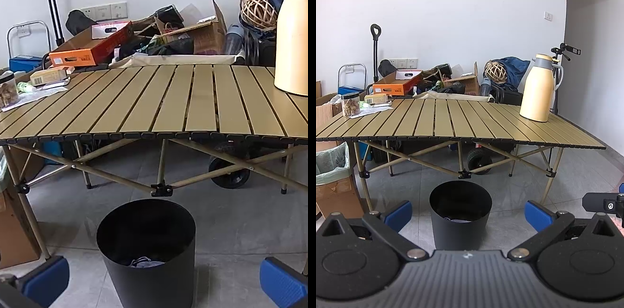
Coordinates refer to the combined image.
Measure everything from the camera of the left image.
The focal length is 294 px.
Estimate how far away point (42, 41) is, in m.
1.445
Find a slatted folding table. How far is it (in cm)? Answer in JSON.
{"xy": [184, 110], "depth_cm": 58.3}
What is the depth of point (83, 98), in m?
0.723
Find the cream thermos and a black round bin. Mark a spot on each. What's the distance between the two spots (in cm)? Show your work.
Cream thermos: pixel (303, 39), depth ~ 55.9 cm
Black round bin: pixel (153, 295), depth ~ 61.2 cm
Gap in the image plane ~ 67.3 cm
Depth gap = 61.2 - 55.9 = 5.3 cm
Total distance = sqrt(gap in the image plane**2 + depth gap**2) = sqrt(67.3**2 + 5.3**2) = 67.5 cm
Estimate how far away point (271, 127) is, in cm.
49.9
